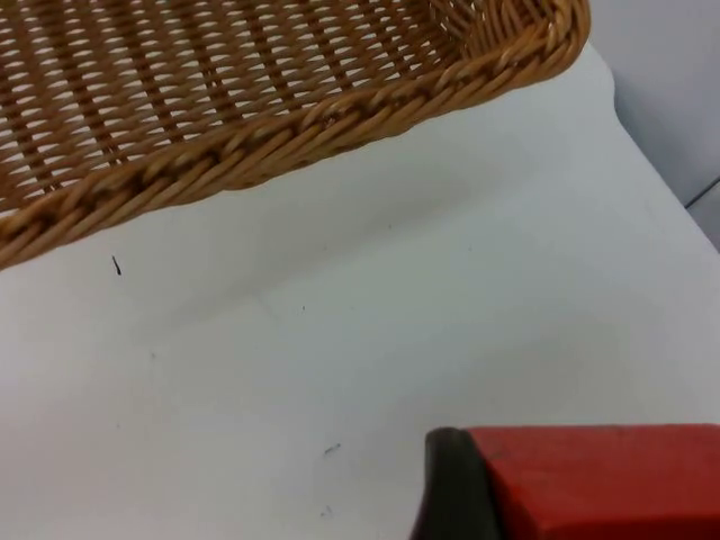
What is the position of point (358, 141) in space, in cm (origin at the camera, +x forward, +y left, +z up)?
(35.6, 0.0, 7.7)

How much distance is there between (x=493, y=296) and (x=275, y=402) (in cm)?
17.6

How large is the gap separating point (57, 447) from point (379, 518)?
196mm

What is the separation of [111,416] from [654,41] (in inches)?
19.63

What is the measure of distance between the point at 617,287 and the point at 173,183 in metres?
0.35

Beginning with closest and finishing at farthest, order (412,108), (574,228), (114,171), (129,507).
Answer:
(114,171) < (412,108) < (129,507) < (574,228)

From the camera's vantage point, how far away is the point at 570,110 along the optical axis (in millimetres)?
582

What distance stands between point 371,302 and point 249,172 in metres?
0.17

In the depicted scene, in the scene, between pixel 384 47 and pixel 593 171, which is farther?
pixel 593 171

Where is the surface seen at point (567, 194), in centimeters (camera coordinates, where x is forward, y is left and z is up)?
(54.8, -16.6, 7.6)

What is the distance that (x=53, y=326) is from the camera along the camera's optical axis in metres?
0.43

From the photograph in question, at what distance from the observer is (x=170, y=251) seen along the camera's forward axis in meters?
0.47

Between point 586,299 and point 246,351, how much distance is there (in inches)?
9.97

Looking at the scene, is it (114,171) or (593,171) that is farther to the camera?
(593,171)

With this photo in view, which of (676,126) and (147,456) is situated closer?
(147,456)

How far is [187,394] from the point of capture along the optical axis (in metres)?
0.43

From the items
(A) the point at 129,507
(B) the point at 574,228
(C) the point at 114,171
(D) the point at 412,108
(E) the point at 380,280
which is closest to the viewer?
(C) the point at 114,171

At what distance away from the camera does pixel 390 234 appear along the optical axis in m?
0.50

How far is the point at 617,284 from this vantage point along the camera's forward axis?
1.718 ft

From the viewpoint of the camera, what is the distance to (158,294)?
454 mm

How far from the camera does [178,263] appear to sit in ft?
1.52

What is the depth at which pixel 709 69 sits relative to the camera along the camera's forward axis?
526 mm

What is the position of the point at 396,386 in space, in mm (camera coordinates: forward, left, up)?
(459, -25, -65)
